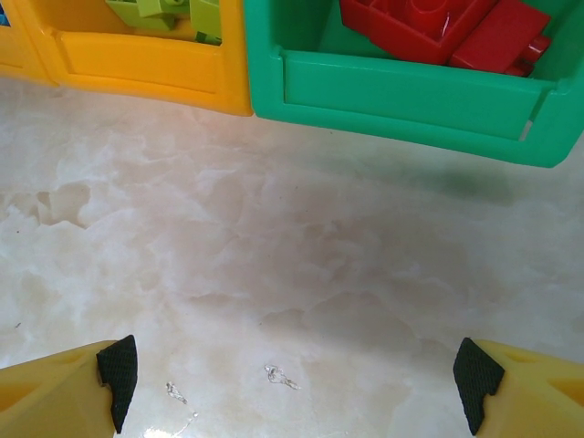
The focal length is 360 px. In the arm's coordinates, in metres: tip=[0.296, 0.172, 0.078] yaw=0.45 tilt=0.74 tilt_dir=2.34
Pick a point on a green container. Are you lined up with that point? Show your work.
Green container: pixel (317, 73)
Going straight down, the gripper lands at: (336, 339)
Offset right in the picture ≈ 0.003 m
Offset up in the picture ≈ 0.100 m
Picture right, in the arm's axes = (cos(yaw), sin(yaw)) = (cos(0.45), sin(0.45)) = (0.900, 0.435)
Picture up, in the arm's axes = (-sin(yaw), cos(yaw)) = (-0.435, 0.900)
Move = offset right × picture right + offset up × picture up = 0.003 × (0.900, 0.435) + 0.100 × (-0.435, 0.900) = (-0.041, 0.091) m
New position = tip + move = (0.296, 0.172) + (-0.041, 0.091) = (0.255, 0.263) m
Distance to move = √((-0.041)² + 0.091²) = 0.100 m
Lined up (within 0.02 m)? 0.100 ≥ 0.02, so no
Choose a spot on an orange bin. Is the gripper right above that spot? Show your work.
Orange bin: pixel (89, 50)
Going straight down, the gripper lands at: (336, 339)
Offset right in the picture ≈ -0.107 m
Offset up in the picture ≈ 0.133 m
Picture right, in the arm's axes = (cos(yaw), sin(yaw)) = (cos(0.45), sin(0.45)) = (0.900, 0.435)
Picture up, in the arm's axes = (-sin(yaw), cos(yaw)) = (-0.435, 0.900)
Move = offset right × picture right + offset up × picture up = -0.107 × (0.900, 0.435) + 0.133 × (-0.435, 0.900) = (-0.154, 0.073) m
New position = tip + move = (0.296, 0.172) + (-0.154, 0.073) = (0.142, 0.245) m
Distance to move = √((-0.154)² + 0.073²) = 0.170 m
Lined up (within 0.02 m)? 0.170 ≥ 0.02, so no
